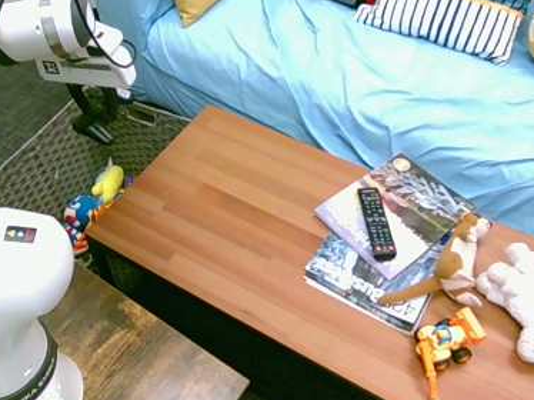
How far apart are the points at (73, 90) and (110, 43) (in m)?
0.172
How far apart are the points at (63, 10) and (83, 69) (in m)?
0.202
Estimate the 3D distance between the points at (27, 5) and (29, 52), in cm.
7.5
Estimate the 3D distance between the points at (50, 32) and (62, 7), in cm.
4.3
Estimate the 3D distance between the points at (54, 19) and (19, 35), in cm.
6.1
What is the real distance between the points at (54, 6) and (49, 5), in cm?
1.0
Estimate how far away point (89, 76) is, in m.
1.140
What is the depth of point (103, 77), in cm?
113.2
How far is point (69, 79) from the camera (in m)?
1.162
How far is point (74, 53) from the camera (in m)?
1.077
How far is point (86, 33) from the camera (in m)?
0.961
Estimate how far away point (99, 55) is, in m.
1.073
